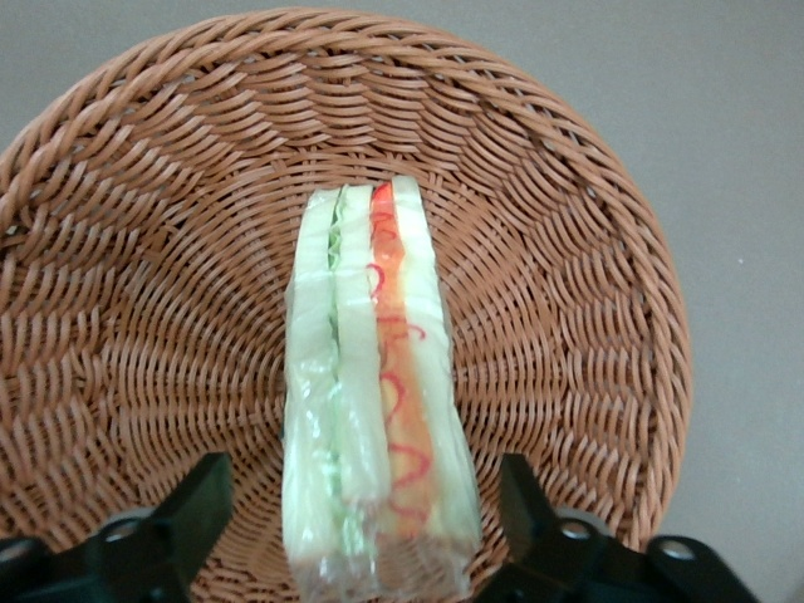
### Turning the picture 90 degrees clockwise into portrait, which half would hold the basket weave, the top or bottom?
Top.

### If someone viewed this photo upside down, would the sandwich look lower than the basket weave to them?
No.

### Which side edge, left or right, would the basket weave leave the frame through if it took the longest horizontal path out?
Right.

